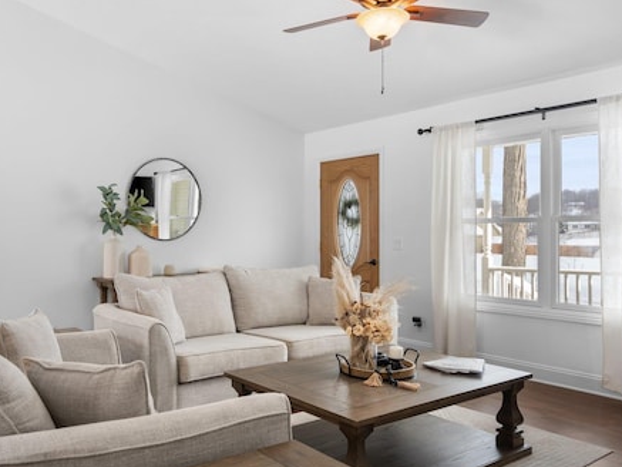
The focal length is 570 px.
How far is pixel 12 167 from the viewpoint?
14.8ft

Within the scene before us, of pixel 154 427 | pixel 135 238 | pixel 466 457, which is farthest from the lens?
pixel 135 238

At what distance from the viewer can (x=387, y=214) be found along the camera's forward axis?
562cm

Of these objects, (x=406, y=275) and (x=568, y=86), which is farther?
(x=406, y=275)

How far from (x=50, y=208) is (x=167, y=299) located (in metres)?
1.76

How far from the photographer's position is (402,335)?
5.52 m

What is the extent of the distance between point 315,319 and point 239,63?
2.33 m

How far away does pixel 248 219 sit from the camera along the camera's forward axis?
6.01m

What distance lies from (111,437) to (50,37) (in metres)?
4.42

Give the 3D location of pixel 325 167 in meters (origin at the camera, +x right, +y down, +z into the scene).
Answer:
(0.15, -0.72, 6.27)

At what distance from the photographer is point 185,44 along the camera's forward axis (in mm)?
4837

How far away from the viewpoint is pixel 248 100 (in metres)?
5.80

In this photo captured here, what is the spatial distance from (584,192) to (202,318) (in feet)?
9.72

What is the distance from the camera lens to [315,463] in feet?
4.67

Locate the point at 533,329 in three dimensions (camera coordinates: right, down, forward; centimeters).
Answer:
(172, 75, 464)

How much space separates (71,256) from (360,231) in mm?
2818

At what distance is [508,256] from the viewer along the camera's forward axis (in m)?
4.89

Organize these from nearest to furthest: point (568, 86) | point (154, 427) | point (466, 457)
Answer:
point (154, 427) < point (466, 457) < point (568, 86)

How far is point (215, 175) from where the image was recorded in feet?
18.9

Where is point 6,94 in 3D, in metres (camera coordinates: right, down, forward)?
(-2.53, -1.15, 4.51)

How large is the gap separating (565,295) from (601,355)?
49cm

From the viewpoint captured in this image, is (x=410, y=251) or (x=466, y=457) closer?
(x=466, y=457)

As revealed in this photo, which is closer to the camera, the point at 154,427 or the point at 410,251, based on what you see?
the point at 154,427
